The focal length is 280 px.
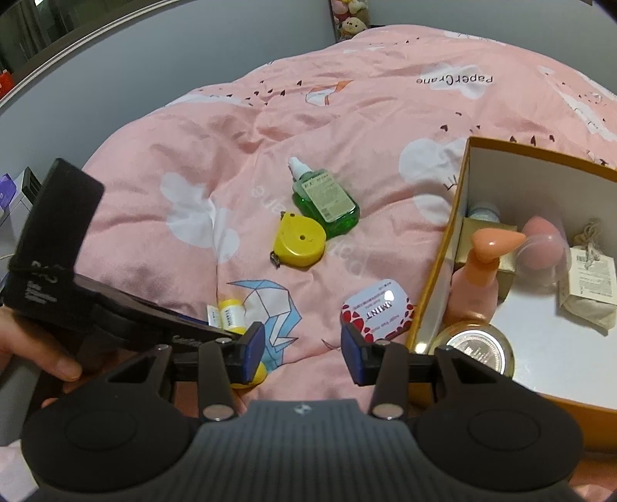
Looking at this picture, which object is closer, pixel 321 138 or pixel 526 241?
pixel 526 241

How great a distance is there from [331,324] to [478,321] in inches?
5.17

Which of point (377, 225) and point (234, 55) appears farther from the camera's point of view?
point (234, 55)

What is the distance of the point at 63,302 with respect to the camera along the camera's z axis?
4.17 inches

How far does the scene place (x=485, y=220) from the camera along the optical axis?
0.250 metres

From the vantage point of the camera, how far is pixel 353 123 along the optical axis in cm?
37.2

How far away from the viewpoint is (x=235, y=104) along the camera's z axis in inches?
15.71

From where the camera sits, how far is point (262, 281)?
0.287 meters

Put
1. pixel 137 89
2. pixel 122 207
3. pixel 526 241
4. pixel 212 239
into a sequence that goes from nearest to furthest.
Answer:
pixel 526 241
pixel 122 207
pixel 212 239
pixel 137 89

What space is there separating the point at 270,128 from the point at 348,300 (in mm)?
313

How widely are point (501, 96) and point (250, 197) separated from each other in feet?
1.636

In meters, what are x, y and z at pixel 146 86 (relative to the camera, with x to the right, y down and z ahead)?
(-0.704, -0.773, 0.977)

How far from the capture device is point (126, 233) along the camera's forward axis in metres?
0.246

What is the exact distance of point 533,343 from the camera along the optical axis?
19.1 centimetres

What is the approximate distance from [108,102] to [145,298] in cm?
118.6

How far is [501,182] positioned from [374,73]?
0.470 meters

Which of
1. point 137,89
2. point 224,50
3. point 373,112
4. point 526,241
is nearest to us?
point 526,241

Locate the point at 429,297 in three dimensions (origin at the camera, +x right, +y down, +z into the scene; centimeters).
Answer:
(7.1, 2.1, 15.3)

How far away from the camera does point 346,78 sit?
55.1cm

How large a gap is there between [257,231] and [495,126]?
43.6cm

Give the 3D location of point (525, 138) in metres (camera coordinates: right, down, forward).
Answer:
(0.297, -0.163, 0.279)

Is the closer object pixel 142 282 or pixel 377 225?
pixel 142 282

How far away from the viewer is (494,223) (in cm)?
24.0
